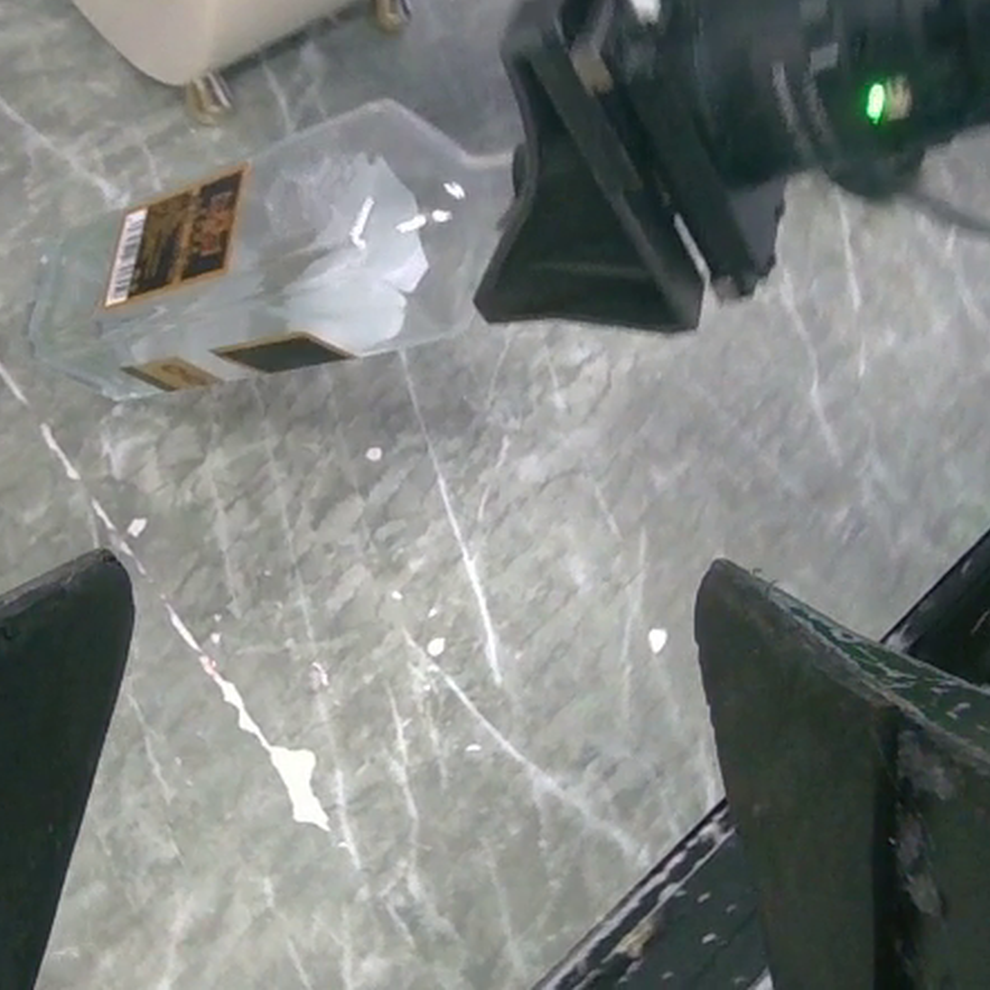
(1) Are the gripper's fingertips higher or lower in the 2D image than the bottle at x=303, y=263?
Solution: Lower.
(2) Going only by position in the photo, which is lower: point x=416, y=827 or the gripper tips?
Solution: Point x=416, y=827.
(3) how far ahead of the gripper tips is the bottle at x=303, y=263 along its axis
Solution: 166 millimetres.
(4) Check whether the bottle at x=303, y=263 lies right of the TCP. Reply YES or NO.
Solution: NO.
